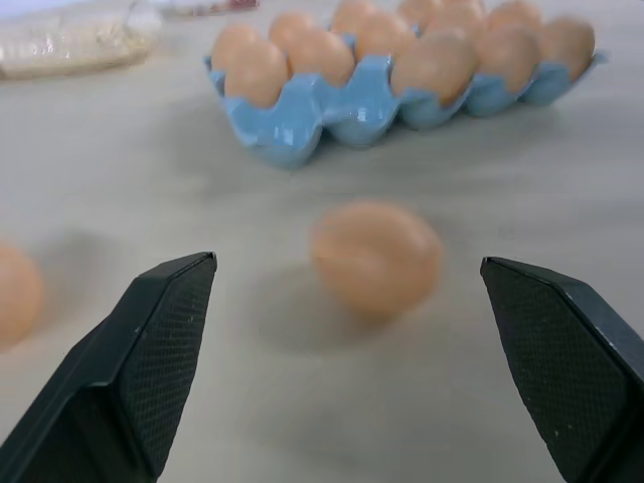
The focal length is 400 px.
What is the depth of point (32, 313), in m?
0.158
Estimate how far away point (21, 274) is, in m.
0.148
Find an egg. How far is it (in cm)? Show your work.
Location: (441, 64)
Endpoints: (413, 47), (460, 93)
Apparent span = √((460 − 413)² + (93 − 47)²) = 66 px
Physical span ≈ 3.9 cm
Depth = focal length × physical span / apparent span = 400 × 3.9 / 66 = 23.6 cm
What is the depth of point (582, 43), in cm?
24.3
